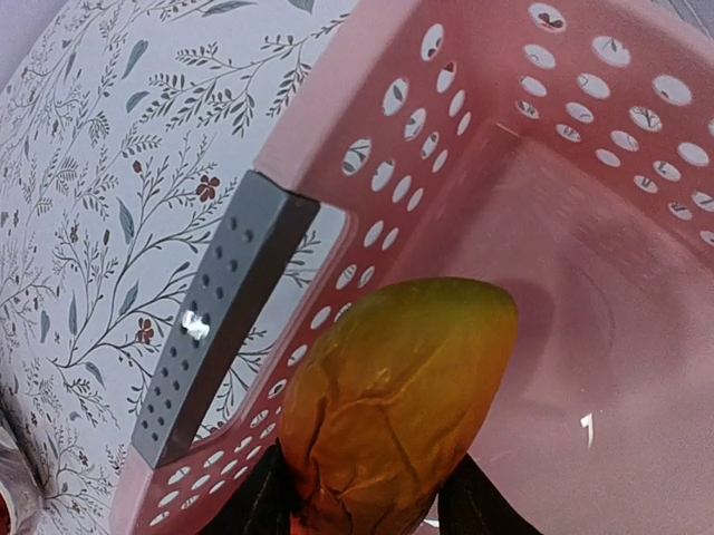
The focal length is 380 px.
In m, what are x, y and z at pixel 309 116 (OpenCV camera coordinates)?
(-0.009, -0.028, 0.067)

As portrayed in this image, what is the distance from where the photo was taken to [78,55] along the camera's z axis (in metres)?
0.235

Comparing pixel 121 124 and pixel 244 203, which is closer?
pixel 244 203

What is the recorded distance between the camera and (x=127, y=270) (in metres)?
0.196

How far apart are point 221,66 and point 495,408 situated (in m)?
0.207

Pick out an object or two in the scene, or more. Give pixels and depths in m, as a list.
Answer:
- orange-red plastic fruit (396, 390): 0.070 m

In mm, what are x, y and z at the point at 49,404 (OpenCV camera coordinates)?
(-274, 123, 243)

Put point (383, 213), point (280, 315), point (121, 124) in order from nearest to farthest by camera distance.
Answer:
point (383, 213)
point (280, 315)
point (121, 124)

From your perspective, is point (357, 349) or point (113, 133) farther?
point (113, 133)

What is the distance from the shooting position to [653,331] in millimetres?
106

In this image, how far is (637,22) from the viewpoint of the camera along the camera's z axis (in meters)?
0.046

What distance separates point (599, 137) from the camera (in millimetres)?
91

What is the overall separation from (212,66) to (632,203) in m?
0.207

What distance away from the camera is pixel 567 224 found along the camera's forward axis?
0.389 feet

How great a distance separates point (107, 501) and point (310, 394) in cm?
28.9

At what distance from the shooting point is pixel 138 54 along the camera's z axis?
0.201 metres

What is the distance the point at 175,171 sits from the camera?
183 millimetres

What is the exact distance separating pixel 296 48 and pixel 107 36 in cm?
19.8
